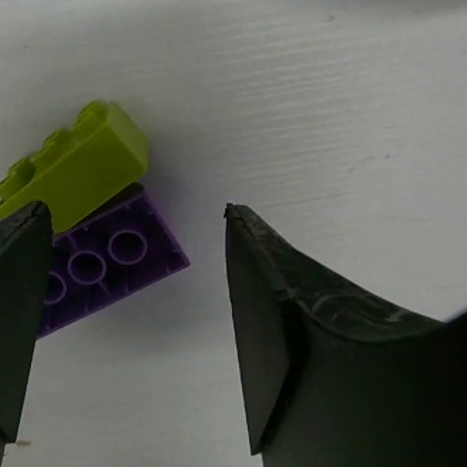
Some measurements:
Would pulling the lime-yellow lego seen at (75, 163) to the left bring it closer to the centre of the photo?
No

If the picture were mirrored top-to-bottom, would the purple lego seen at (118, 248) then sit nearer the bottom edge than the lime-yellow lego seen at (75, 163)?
No

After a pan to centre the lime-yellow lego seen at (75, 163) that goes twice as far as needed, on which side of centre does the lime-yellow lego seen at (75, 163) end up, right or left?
Right

